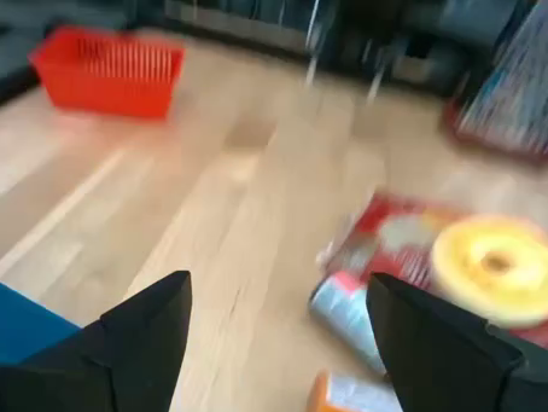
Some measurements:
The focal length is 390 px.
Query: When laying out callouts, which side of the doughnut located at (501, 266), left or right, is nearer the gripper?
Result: left
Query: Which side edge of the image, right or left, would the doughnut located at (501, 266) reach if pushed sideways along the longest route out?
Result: left
